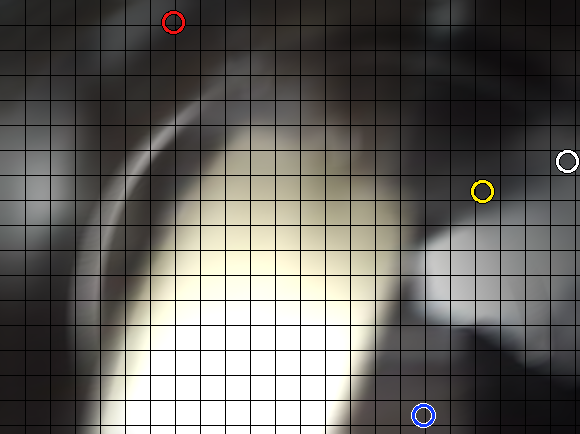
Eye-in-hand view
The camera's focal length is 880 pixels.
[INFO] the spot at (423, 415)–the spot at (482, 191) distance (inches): 2.2
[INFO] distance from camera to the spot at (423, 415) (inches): 7.4
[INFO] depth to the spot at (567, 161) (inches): 5.6
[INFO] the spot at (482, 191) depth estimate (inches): 6.1
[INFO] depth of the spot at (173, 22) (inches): 4.8
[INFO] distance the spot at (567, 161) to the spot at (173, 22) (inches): 2.6
